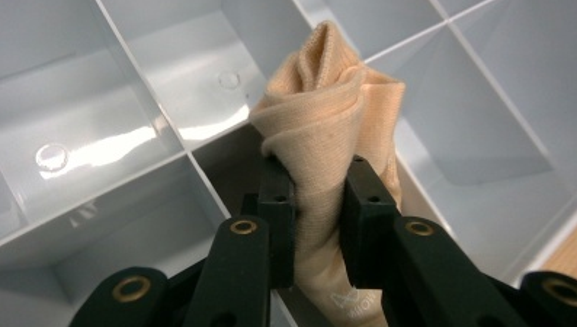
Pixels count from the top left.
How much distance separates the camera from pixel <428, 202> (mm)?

around 108mm

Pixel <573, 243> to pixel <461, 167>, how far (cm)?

around 10cm

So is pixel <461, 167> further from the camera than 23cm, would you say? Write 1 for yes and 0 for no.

0

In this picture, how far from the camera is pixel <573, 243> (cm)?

around 19cm

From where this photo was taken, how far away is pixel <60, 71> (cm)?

around 14cm

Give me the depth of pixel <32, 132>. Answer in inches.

around 5in

